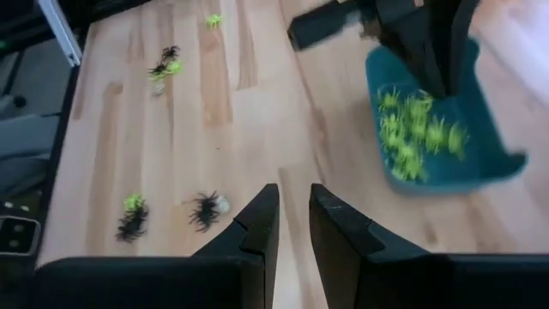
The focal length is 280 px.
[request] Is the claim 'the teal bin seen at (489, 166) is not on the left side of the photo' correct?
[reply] yes
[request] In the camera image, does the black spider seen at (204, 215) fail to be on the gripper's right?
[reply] yes
